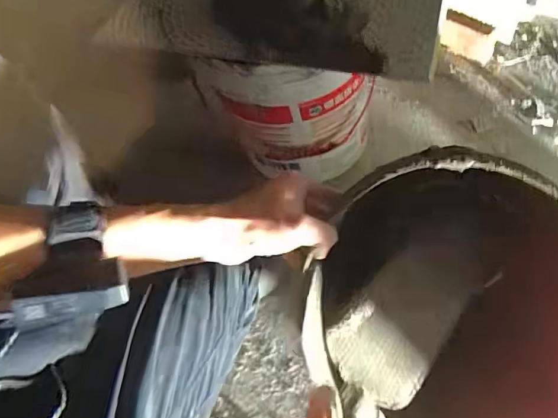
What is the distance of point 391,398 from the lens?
1.349ft

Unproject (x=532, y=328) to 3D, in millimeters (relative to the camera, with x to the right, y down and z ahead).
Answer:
(250, 118, 409)

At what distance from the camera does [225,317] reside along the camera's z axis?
606mm

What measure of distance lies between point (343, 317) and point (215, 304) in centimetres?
22.0

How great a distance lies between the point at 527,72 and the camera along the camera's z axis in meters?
0.957

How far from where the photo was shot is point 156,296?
55.8 centimetres

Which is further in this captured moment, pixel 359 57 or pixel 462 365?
pixel 359 57

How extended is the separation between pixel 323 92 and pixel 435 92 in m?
0.425

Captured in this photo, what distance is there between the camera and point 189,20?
2.284ft

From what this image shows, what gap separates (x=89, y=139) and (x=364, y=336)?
0.528 m

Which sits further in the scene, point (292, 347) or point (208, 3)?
point (292, 347)

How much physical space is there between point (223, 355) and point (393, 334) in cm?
25.4

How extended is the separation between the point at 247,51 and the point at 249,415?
560 mm

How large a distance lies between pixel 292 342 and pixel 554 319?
18.36 inches

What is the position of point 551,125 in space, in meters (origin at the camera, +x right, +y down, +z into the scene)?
(0.605, -0.183, 0.860)

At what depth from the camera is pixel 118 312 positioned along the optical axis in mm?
545

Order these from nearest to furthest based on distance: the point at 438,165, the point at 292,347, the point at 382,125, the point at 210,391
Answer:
the point at 438,165, the point at 210,391, the point at 292,347, the point at 382,125

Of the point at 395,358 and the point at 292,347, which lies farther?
the point at 292,347

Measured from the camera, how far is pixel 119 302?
357mm

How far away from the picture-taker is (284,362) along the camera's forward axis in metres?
0.770

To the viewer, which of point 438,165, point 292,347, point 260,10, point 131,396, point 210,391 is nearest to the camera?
point 438,165

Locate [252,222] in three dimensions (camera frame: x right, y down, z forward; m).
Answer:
(-0.020, 0.010, 0.397)

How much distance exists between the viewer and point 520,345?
1.351 feet
